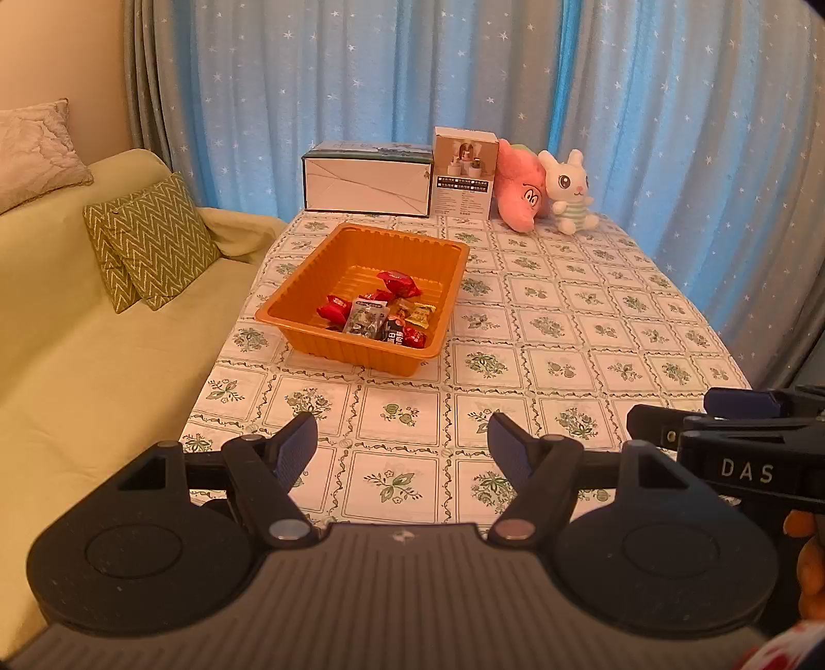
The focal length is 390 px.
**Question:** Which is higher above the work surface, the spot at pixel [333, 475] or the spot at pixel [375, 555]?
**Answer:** the spot at pixel [375, 555]

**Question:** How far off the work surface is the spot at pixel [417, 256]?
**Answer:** 1.3 in

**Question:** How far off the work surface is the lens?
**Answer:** 12.9 in

